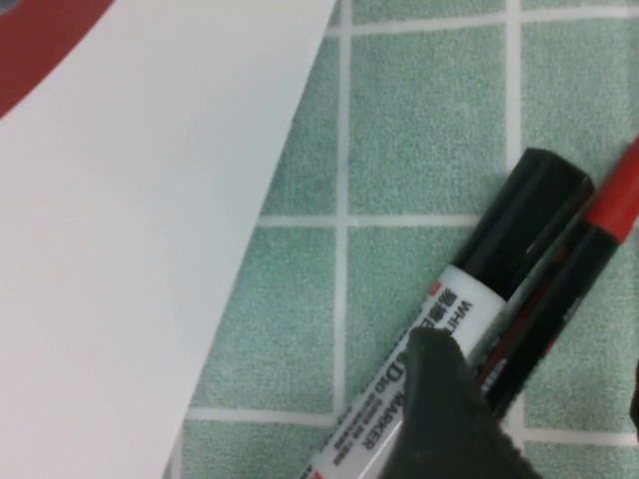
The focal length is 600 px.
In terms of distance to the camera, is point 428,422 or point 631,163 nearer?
point 428,422

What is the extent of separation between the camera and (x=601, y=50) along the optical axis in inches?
5.54

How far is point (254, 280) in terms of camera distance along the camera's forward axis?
154 mm

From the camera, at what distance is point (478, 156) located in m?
0.145

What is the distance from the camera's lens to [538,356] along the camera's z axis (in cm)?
13.1

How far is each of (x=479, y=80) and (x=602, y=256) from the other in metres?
0.050

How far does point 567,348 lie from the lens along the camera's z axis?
0.449ft

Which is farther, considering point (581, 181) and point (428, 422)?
point (581, 181)

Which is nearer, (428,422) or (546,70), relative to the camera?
(428,422)

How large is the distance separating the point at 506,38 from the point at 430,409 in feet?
0.321

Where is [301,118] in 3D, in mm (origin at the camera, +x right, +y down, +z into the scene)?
(-3, -33, 155)

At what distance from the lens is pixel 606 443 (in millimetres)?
133

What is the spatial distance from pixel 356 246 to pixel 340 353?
0.087ft

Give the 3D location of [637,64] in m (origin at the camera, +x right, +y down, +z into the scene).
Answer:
(0.074, -0.042, 0.139)

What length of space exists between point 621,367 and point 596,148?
0.050 m

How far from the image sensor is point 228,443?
0.152m

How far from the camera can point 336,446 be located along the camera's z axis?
0.136 meters

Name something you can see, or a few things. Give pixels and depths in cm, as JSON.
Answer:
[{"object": "marker", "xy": [470, 310], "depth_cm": 12.9}, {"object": "pen", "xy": [574, 270], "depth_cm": 13.0}]
